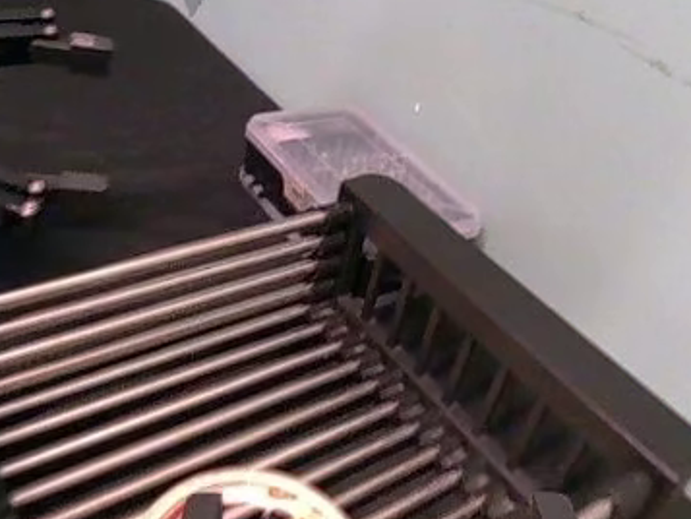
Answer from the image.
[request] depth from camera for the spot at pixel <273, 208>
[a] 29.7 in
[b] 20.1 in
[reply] [b] 20.1 in
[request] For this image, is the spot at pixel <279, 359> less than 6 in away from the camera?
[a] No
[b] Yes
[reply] [a] No
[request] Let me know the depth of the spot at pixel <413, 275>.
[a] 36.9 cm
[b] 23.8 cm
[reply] [a] 36.9 cm
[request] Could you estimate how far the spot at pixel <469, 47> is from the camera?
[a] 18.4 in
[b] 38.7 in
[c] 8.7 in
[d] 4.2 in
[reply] [a] 18.4 in
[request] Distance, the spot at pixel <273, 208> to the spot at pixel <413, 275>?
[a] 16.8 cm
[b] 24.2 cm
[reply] [a] 16.8 cm
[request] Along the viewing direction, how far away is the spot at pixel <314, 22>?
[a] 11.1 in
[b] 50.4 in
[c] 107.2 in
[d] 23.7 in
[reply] [d] 23.7 in
